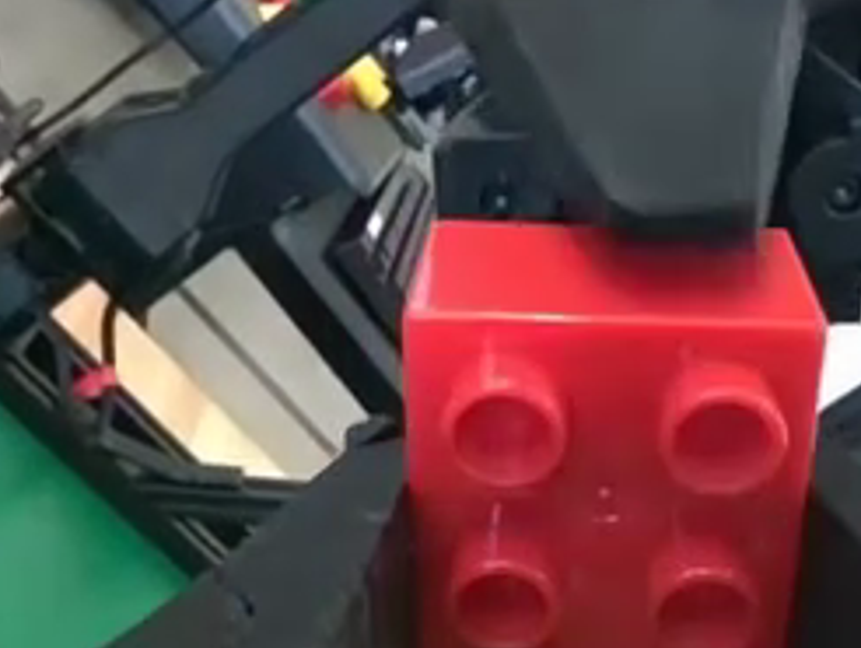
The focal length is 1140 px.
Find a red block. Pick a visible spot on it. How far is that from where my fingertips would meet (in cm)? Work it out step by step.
Where the fingertips would meet: pixel (594, 479), depth ≈ 11.0 cm
Red block: pixel (607, 359), depth ≈ 8.6 cm
Forward = object depth - fingertip depth = 8.6 - 11.0 = -2.4 cm
Right of the fingertips ≈ -0.1 cm
Down from the fingertips ≈ -1.3 cm
Straight-line distance = sqrt(forward^2 + right^2 + down^2) = sqrt((-2.4)^2 + (-0.1)^2 + (-1.3)^2) = 2.7 cm
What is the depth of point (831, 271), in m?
0.176
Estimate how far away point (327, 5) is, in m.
0.545
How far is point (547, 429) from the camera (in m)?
0.088
